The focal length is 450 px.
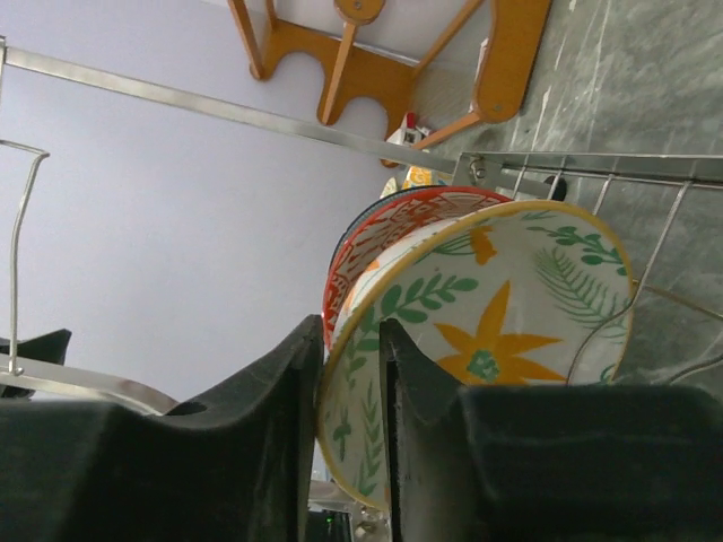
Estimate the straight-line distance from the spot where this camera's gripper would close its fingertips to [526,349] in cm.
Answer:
8.9

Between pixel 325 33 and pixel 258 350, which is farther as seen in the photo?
pixel 258 350

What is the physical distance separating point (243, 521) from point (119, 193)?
2.899 ft

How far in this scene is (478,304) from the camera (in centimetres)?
19.5

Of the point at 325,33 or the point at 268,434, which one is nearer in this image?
the point at 268,434

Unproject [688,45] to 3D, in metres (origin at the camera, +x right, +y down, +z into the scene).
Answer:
(0.158, -0.110, 0.218)

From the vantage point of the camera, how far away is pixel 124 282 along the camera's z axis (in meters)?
0.837

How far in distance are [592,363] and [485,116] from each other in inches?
10.22

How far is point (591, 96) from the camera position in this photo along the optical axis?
0.288m

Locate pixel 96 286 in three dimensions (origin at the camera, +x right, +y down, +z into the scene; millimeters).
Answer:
(-515, 35, 830)

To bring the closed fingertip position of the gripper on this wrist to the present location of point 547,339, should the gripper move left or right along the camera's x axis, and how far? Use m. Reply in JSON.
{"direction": "right", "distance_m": 0.080}

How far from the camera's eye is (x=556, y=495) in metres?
0.030

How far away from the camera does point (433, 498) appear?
58mm

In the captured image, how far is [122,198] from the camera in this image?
811 mm

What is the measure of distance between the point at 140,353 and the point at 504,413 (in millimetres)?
962

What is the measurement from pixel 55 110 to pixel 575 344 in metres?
0.917

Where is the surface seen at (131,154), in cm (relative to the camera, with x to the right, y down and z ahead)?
(-43.3, -20.6, 80.0)

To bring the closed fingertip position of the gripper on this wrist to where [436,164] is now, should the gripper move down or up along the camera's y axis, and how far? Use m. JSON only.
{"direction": "up", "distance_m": 0.083}

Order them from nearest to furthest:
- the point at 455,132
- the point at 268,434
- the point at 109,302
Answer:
the point at 268,434, the point at 455,132, the point at 109,302

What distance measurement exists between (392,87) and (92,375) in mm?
704

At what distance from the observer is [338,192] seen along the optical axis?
864mm

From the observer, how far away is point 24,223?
79.4 centimetres

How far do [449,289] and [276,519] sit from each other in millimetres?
127

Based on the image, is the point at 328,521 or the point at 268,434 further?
the point at 328,521

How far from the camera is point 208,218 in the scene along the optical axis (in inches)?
32.99

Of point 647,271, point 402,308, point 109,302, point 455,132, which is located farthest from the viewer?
point 109,302

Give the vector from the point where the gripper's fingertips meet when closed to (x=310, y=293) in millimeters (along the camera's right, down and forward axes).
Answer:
(-117, 34, 742)
